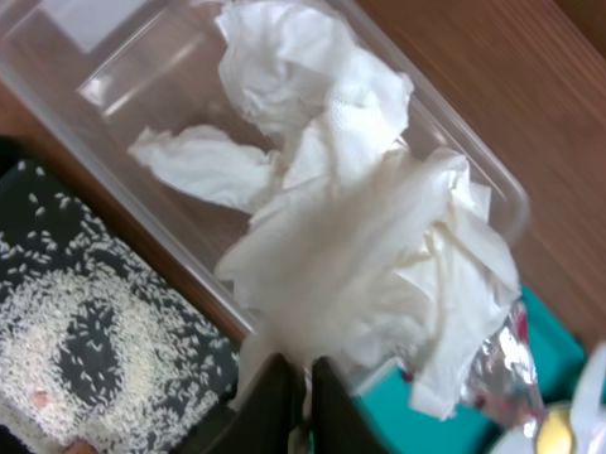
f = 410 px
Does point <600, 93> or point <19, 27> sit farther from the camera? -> Point <600, 93>
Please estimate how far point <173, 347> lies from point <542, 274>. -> 32.5 cm
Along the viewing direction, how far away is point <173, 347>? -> 33.0 cm
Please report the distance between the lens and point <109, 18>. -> 30.5 cm
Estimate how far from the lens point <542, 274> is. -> 36.5 cm
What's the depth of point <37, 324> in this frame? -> 31.9 cm
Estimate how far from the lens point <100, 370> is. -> 32.3 cm
